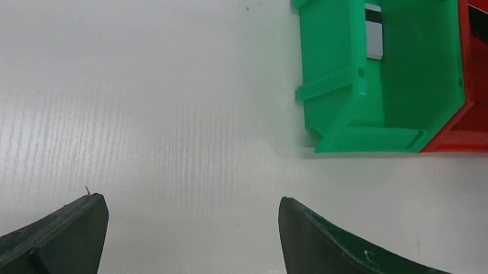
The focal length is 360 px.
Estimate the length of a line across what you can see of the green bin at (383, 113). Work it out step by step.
True size: about 13.2 cm
Edge pixels: (302, 48), (459, 41)
Apparent size = sqrt((459 - 302)^2 + (48 - 41)^2) = 157 px
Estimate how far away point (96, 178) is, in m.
0.266
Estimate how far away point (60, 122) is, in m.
0.260
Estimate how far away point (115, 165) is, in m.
0.272
